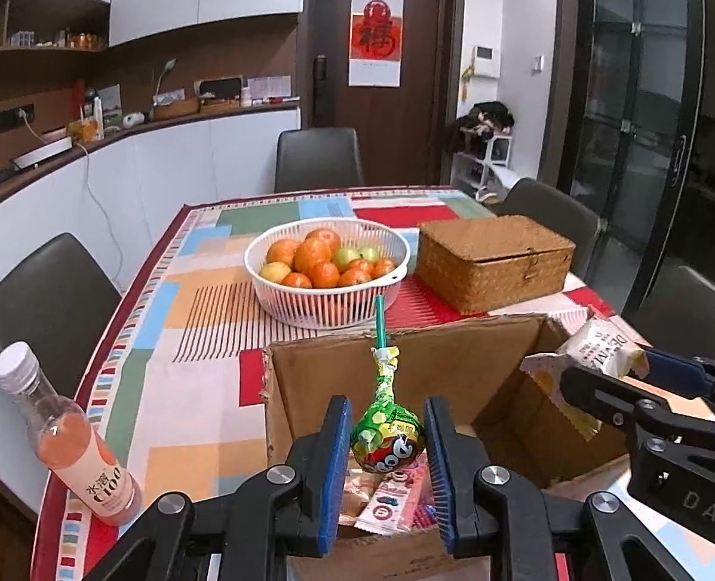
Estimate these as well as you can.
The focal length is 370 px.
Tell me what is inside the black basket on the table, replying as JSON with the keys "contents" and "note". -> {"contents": "fruit", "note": "The basket is white, not black."}
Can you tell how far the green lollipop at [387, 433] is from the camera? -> Approx. 0.108 meters.
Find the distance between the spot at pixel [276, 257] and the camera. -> Approx. 0.604 meters.
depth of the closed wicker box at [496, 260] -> Approx. 0.510 meters.
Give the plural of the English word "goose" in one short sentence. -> The plural of "goose" is "geese".
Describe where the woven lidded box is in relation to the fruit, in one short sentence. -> The woven box is on the table, to the right of the basket of fruit.
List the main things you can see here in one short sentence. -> There is a lollipop, a gripper, a cardboard box with packets in it, a bottle, a basket of fruit, a woven box, a table and some chairs.
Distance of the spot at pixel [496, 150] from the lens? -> Approx. 1.984 meters.
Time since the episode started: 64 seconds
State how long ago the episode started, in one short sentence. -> The episode started 64 seconds ago.
